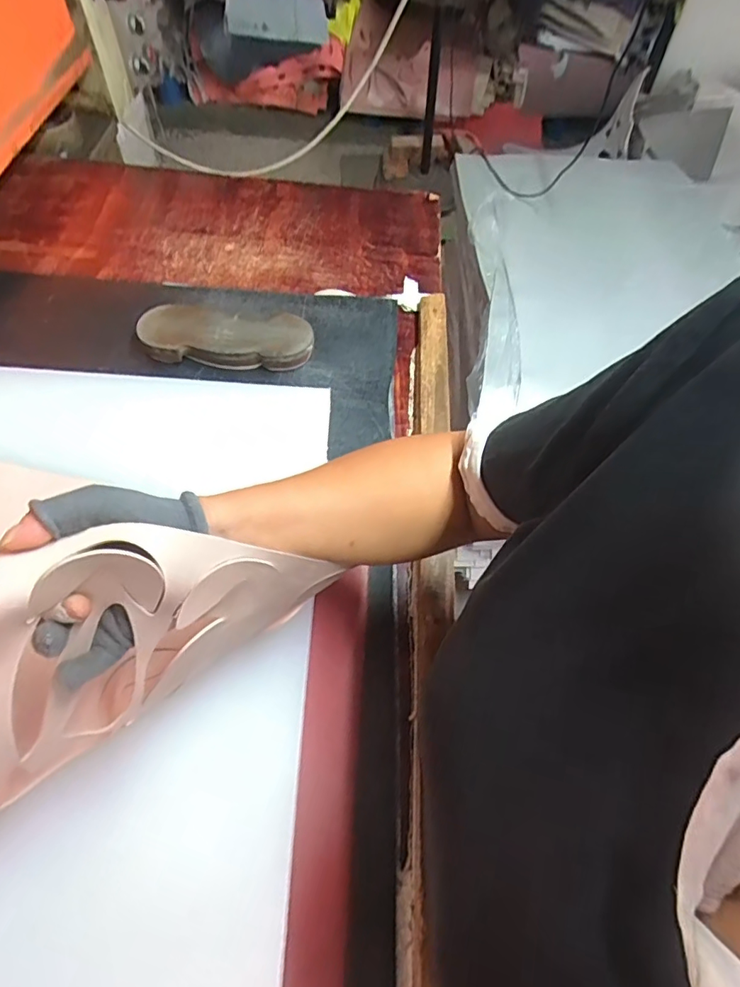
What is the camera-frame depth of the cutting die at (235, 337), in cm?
64.2
